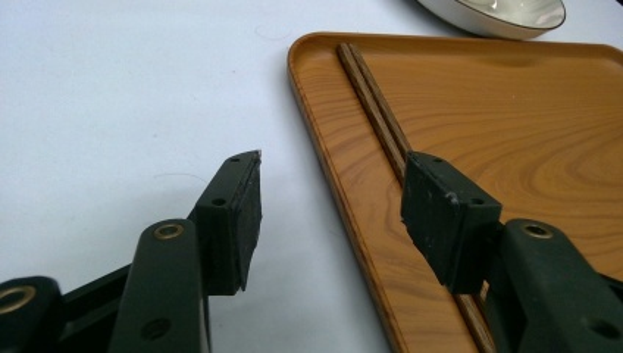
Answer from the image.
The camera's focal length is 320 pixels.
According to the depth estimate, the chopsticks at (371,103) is 185 millimetres from the camera.
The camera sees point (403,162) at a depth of 169 millimetres.
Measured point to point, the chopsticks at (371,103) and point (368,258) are 95 millimetres apart.
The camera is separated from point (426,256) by 92 millimetres.
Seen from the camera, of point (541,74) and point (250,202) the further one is point (541,74).
